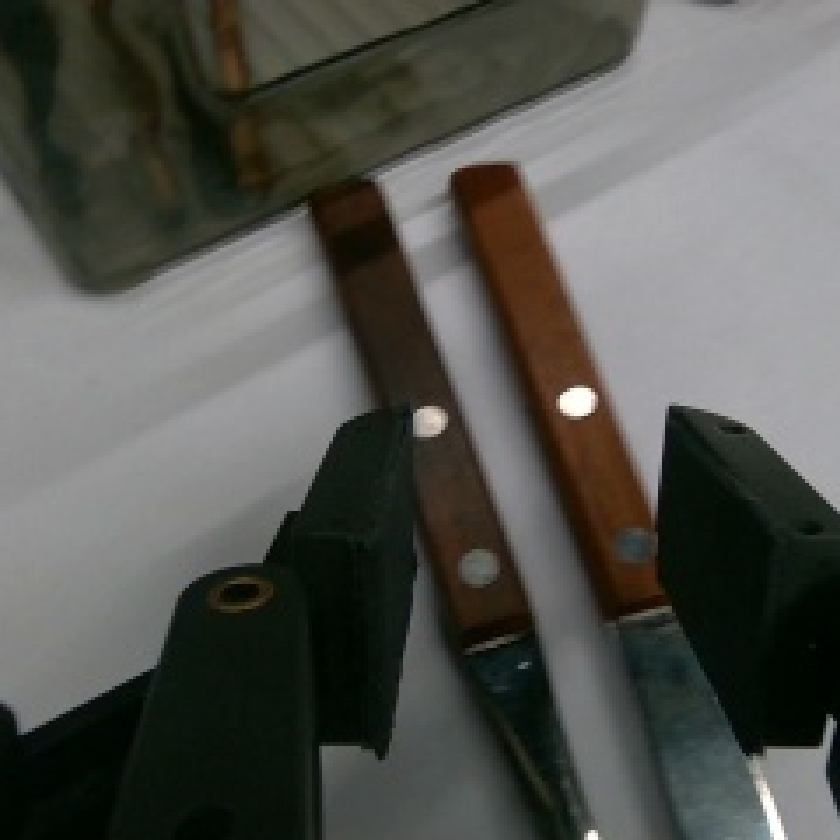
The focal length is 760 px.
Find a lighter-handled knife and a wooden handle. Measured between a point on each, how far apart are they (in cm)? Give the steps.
Lighter-handled knife: pixel (715, 792), depth ~ 11.4 cm
Wooden handle: pixel (610, 512), depth ~ 12.6 cm
Gap in the image plane ~ 4.3 cm
Depth gap = 12.6 - 11.4 = 1.2 cm
Distance = sqrt(gap in the image plane**2 + depth gap**2) = sqrt(4.3**2 + 1.2**2) = 4.5 cm
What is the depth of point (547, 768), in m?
0.111
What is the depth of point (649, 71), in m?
0.198
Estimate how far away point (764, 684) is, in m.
0.074
